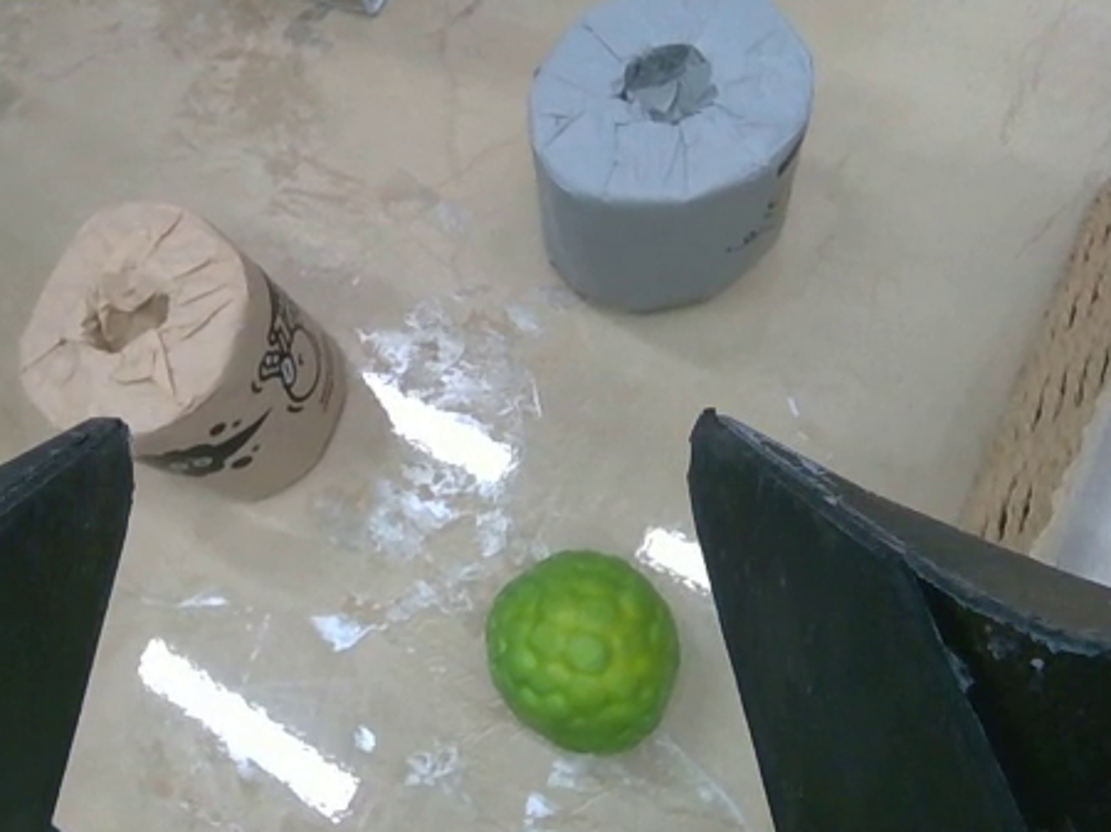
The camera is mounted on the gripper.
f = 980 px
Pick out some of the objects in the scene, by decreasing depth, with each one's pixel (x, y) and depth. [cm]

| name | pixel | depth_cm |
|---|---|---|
| beige toilet paper roll | [149, 317] | 39.6 |
| green round fruit | [581, 645] | 34.8 |

